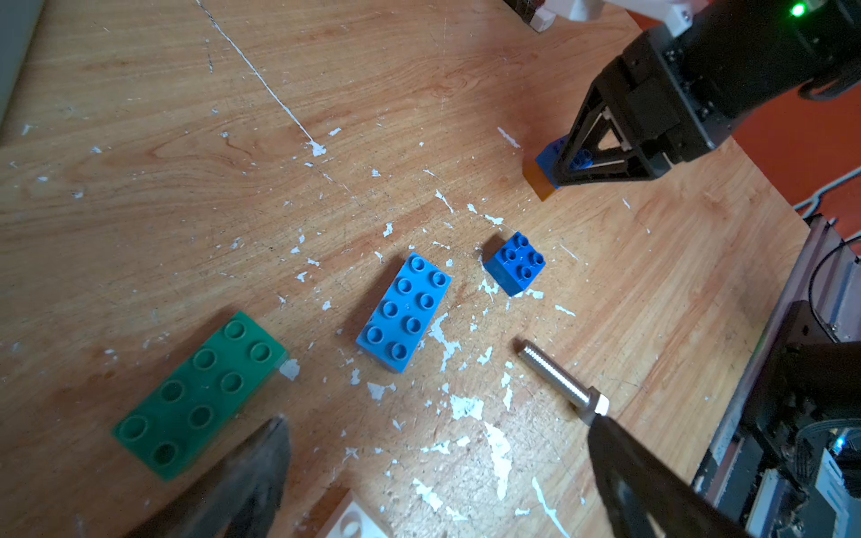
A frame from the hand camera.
| the green brick seen at (200, 396) distance from fingertips | 118 millimeters |
| the grey metal bolt horizontal side vs hand | right |
| forward reach from the fingertips to the light blue brick seen at (402, 312) | 85 millimeters |
| fingertip-to-small dark blue brick seen at (515, 263) distance | 146 millimeters |
| the light blue brick seen at (402, 312) lateral offset from the fingertips | 20 millimeters to the left |
| forward gap from fingertips along the approach axis to the grey metal bolt | 86 millimeters |
